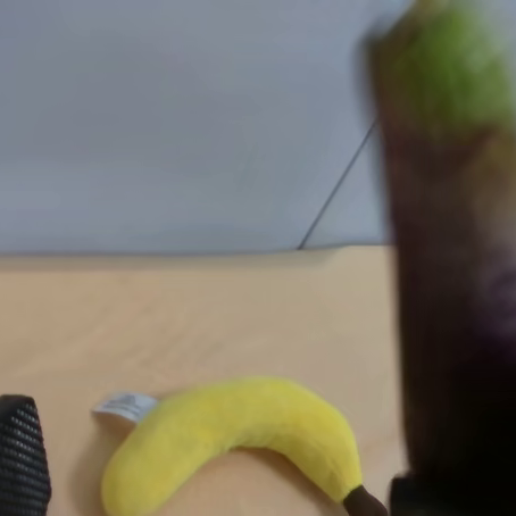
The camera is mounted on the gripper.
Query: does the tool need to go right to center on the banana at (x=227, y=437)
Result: no
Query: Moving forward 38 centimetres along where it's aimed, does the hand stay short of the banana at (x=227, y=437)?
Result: no
